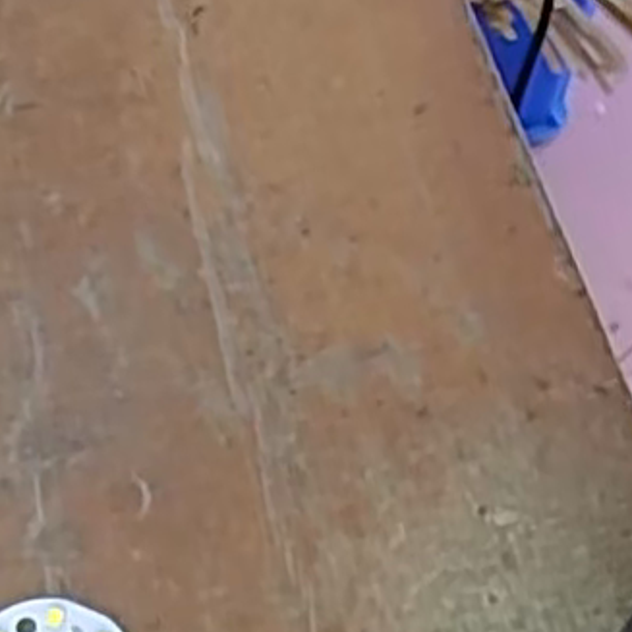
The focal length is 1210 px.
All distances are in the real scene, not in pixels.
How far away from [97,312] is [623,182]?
1.326 metres

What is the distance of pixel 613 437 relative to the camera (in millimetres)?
232

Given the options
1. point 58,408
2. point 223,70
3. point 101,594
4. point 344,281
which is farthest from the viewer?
point 223,70

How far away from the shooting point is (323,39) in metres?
0.286

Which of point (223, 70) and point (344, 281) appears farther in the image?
point (223, 70)

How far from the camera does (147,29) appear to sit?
0.935ft

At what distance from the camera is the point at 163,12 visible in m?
0.288

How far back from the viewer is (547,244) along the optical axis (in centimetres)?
25.7

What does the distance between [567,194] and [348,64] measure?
1226mm

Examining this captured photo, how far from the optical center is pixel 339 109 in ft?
0.902

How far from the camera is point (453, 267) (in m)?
0.252

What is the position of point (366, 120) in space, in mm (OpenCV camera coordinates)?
(10, -42, 273)

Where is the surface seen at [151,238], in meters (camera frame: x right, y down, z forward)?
(-0.034, -0.016, 0.250)

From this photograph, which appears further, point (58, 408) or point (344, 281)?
point (344, 281)

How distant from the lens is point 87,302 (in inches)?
9.47

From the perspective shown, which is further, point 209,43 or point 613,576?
point 209,43

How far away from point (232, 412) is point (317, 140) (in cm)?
7.1

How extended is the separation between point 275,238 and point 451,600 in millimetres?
85

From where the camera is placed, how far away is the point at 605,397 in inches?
9.33

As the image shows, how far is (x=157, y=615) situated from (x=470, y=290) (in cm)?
9.2

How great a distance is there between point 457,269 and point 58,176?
0.086m

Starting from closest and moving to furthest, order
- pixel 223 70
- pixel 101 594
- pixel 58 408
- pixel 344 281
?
pixel 101 594 → pixel 58 408 → pixel 344 281 → pixel 223 70

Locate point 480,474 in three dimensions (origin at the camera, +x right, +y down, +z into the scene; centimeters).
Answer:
(3.0, 2.9, 22.5)
